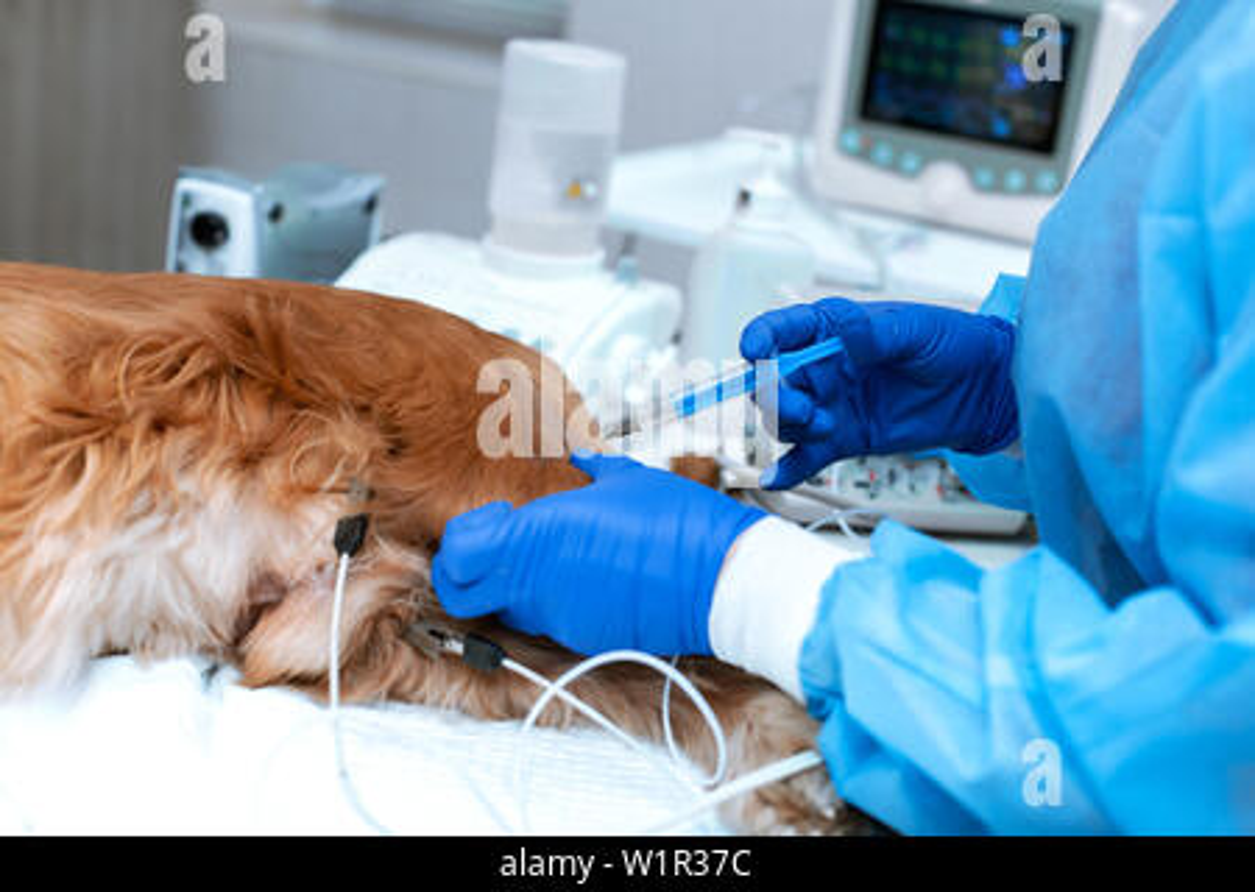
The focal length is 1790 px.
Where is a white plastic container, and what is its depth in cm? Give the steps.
Location: (746, 268)
Endpoints: (704, 358), (782, 149)
Size in the image = sqrt((782 - 704)**2 + (358 - 149)**2) = 223 px
True size ~ 14.2 cm
Depth = focal length * true size / size in the image = 1790 * 14.2 / 223 = 114.0 cm
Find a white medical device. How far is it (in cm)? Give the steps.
Location: (545, 229)
Endpoints: (536, 43), (595, 411)
Size in the image = sqrt((595 - 536)**2 + (411 - 43)**2) = 373 px
True size ~ 24.3 cm
Depth = focal length * true size / size in the image = 1790 * 24.3 / 373 = 116.6 cm
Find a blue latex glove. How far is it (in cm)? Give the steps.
Location: (598, 561)
Endpoints: (433, 572), (762, 517)
Size in the image = sqrt((762 - 433)**2 + (572 - 517)**2) = 334 px
True size ~ 14.4 cm
Depth = focal length * true size / size in the image = 1790 * 14.4 / 334 = 77.2 cm
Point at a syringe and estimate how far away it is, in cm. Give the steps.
Location: (718, 391)
Endpoints: (603, 433), (840, 341)
Size in the image = sqrt((840 - 603)**2 + (433 - 341)**2) = 254 px
True size ~ 12.3 cm
Depth = focal length * true size / size in the image = 1790 * 12.3 / 254 = 86.7 cm
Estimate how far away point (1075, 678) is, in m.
0.663
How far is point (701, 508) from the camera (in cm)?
77.9
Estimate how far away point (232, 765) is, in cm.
71.5
